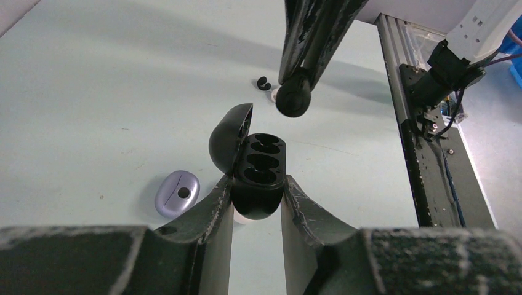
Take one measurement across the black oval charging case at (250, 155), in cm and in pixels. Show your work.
Physical size: about 5.5 cm
Opposite edges: (229, 110), (276, 208)
Size in the image = sqrt((276 - 229)^2 + (208 - 110)^2) = 109 px
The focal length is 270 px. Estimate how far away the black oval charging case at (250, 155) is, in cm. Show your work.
Distance from the camera = focal length * physical size / size in the image = 270 * 5.5 / 109 = 13.6 cm
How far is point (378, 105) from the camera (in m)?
0.537
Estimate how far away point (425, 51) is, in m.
0.683
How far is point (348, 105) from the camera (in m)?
0.515
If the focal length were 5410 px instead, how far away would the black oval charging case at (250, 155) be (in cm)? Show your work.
Distance from the camera = focal length * physical size / size in the image = 5410 * 5.5 / 109 = 273.0 cm
